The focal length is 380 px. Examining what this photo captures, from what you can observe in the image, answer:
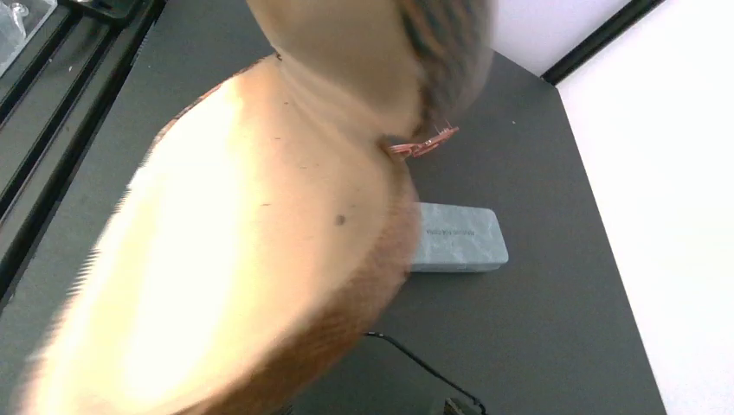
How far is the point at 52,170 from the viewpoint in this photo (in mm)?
263

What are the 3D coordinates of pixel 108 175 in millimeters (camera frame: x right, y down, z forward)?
(-191, -25, 280)

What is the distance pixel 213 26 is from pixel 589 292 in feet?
1.91

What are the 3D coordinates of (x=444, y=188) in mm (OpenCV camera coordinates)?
(101, -26, 466)

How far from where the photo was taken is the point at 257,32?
0.42 meters

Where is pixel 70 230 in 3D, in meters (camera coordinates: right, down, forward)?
(-0.199, 0.015, 0.252)

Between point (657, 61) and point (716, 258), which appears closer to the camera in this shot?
point (716, 258)

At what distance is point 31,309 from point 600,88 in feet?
2.91

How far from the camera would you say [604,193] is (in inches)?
26.03

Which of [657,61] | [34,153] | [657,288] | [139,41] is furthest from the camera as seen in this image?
[657,61]

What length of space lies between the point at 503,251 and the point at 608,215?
356 millimetres

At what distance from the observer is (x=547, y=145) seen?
0.66 m

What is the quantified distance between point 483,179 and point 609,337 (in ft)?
0.89

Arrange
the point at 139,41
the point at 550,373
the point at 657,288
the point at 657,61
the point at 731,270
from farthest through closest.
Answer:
1. the point at 657,61
2. the point at 657,288
3. the point at 731,270
4. the point at 550,373
5. the point at 139,41

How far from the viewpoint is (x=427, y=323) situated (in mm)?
363

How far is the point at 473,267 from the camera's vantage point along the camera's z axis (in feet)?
1.31

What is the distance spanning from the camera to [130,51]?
336mm

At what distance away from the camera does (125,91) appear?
0.32m

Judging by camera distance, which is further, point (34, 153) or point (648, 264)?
point (648, 264)

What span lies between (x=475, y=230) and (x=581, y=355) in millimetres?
217

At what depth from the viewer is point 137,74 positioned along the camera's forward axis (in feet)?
1.07

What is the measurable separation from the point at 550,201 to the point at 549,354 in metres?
0.25

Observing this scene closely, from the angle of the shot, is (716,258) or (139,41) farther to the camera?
(716,258)
